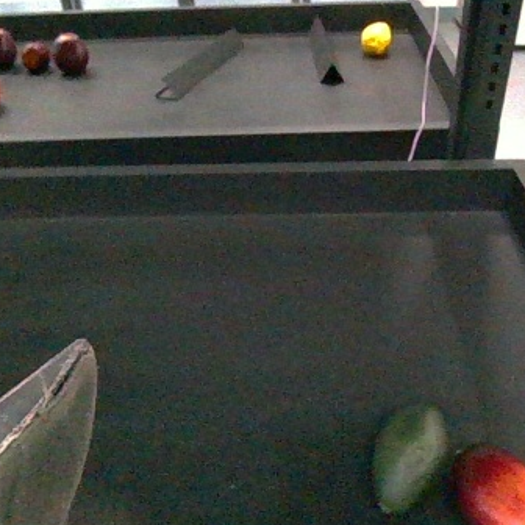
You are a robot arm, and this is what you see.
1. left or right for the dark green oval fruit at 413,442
right
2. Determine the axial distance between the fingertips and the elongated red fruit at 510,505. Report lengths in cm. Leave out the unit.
21.5
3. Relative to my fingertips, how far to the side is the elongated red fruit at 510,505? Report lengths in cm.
right by 14.5
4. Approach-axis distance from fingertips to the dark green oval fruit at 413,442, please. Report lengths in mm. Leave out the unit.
275
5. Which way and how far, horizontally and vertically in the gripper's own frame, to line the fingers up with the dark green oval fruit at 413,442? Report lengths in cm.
right by 8.3 / down by 33.6
